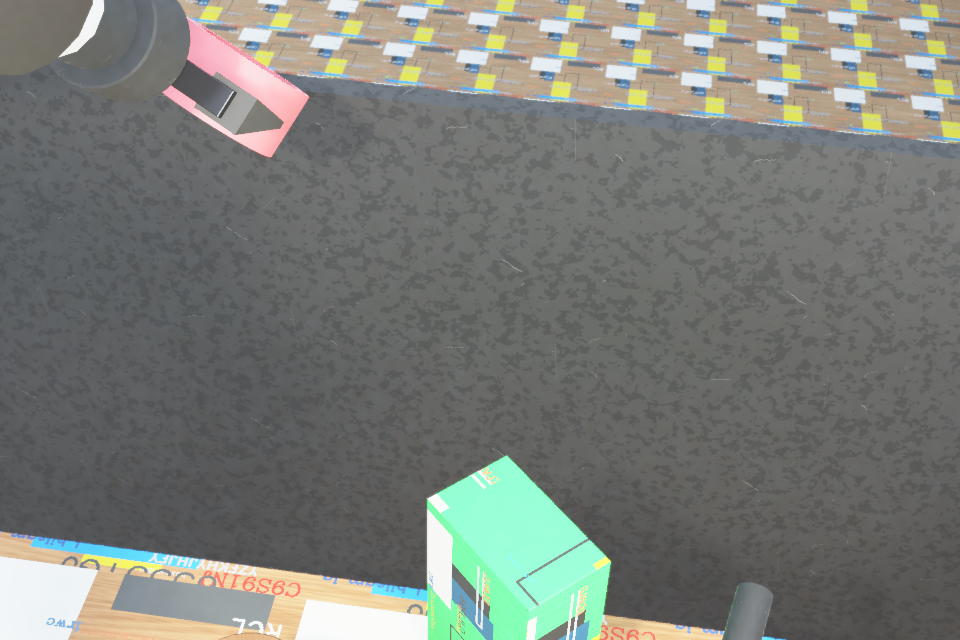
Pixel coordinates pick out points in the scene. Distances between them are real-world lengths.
As the crow flies, point (335, 3) to point (543, 550) is 227.0 cm.
The camera is separated from point (335, 3) by 289.4 cm.
In this image, the depth of point (33, 168) is roughly 112.9 cm.
The depth of point (925, 139) is 258.1 cm.
From where the picture was taken, point (543, 550) is about 80.0 cm away.
Point (504, 427) lies at roughly 125.7 cm from the camera.
